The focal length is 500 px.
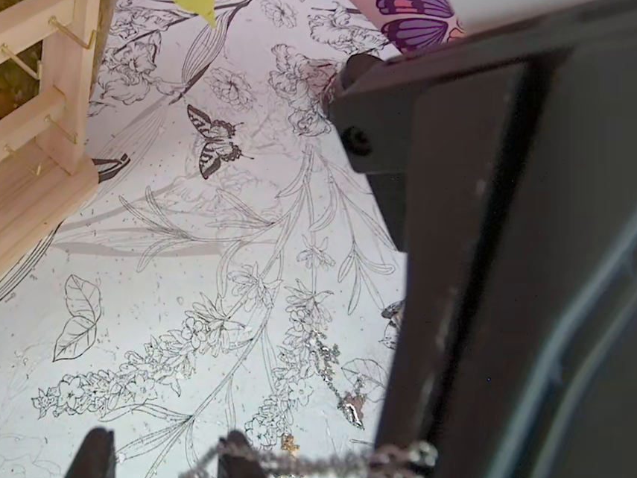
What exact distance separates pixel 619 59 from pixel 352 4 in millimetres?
747

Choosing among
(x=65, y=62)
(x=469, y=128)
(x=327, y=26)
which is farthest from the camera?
(x=327, y=26)

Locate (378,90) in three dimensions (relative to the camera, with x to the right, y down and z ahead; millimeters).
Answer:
(12, -31, 115)

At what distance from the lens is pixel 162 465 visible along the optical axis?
362 mm

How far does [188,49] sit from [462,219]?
1.805 ft

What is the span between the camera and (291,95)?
24.08 inches

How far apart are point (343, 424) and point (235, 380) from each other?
0.096 meters

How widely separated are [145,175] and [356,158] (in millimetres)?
372

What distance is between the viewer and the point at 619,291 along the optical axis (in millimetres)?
76

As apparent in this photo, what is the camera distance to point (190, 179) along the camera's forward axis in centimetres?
48.3

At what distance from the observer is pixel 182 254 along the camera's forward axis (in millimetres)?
442

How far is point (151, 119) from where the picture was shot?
0.491 meters

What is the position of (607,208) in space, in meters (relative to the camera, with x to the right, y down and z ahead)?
(0.034, -0.004, 0.076)

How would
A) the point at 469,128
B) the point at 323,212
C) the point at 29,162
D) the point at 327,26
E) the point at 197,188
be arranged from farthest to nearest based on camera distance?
the point at 327,26
the point at 323,212
the point at 197,188
the point at 29,162
the point at 469,128

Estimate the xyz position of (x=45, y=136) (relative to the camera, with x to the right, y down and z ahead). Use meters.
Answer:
(-0.234, -0.082, 0.386)

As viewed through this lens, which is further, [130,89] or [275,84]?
[275,84]

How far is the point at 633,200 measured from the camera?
0.246 ft

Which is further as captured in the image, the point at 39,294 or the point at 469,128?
the point at 39,294

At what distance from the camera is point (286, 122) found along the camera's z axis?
23.03 inches

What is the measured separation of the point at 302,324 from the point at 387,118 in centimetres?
37.1

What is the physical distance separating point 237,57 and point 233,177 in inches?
6.77

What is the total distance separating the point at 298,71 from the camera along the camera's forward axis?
637 millimetres

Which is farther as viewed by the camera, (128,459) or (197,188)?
(197,188)
